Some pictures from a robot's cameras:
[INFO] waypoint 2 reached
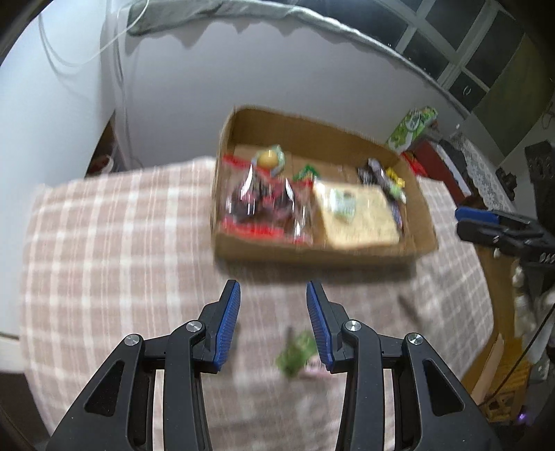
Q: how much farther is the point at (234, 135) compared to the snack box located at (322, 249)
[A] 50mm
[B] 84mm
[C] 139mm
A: B
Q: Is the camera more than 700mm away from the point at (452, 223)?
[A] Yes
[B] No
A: B
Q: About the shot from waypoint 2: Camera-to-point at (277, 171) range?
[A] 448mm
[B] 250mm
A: B
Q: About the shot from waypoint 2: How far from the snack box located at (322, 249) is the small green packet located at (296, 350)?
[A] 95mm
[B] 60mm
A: A
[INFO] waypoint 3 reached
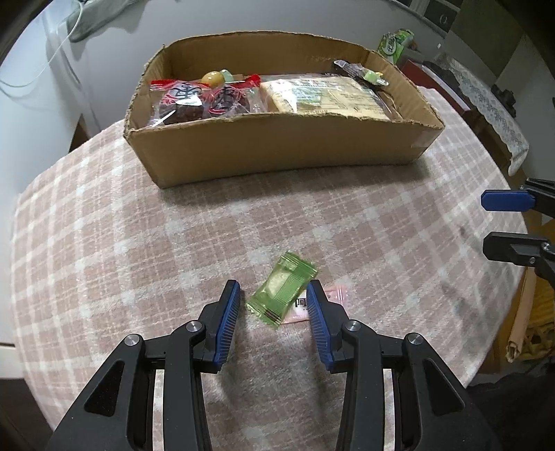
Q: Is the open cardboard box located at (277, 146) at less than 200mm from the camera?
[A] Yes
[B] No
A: A
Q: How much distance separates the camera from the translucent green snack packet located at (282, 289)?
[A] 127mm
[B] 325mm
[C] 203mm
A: A
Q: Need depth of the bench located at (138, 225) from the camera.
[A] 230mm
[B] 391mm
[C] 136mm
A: C
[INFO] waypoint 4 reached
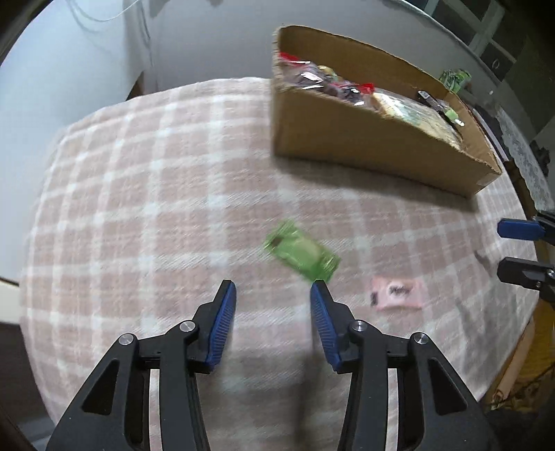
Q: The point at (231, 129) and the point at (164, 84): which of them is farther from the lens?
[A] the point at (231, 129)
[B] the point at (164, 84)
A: B
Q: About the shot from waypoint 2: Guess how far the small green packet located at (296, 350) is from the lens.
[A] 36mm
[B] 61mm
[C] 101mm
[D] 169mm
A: D
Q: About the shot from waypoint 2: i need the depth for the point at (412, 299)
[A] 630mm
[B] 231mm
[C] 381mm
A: B
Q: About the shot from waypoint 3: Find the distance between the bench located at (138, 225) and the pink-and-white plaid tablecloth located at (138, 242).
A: 13mm
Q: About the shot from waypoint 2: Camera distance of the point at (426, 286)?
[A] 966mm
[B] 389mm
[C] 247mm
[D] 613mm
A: C
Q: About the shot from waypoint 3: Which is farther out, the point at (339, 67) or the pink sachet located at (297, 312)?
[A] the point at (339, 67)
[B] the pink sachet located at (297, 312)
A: A
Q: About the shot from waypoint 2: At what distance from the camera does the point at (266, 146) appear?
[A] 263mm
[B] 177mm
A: A
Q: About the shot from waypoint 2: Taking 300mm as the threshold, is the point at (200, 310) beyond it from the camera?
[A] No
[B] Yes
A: A
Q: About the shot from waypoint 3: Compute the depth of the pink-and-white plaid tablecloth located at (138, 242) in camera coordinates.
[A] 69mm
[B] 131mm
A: B
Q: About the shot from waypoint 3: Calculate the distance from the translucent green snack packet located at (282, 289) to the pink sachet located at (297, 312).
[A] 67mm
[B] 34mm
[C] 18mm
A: C
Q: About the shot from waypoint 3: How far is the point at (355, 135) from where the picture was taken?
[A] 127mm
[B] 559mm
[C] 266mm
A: A
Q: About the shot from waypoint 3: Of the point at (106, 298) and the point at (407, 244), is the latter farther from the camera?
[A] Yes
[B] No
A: A
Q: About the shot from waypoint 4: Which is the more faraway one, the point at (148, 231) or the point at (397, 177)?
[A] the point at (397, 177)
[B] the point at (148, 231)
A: A
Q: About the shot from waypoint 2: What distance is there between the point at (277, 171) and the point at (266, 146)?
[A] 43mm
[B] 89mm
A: A
